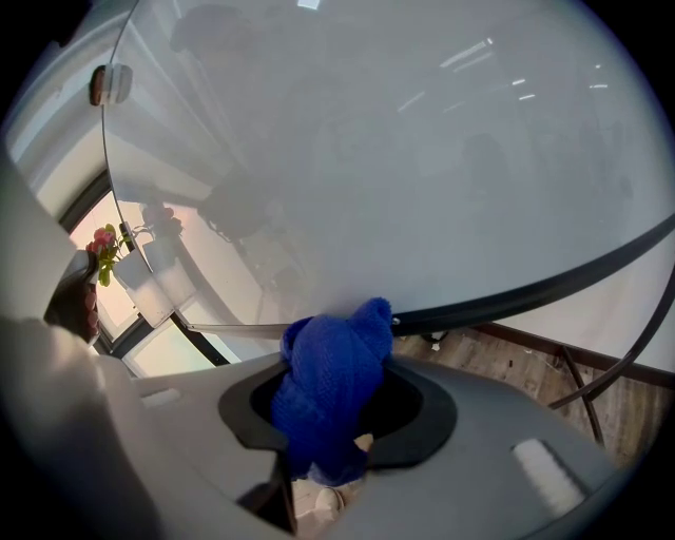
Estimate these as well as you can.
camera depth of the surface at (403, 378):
2.5 in
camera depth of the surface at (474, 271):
2.8 in
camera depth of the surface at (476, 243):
2.5 in
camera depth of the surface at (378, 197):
2.8 in
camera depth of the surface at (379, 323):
3.3 in
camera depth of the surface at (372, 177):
2.6 in
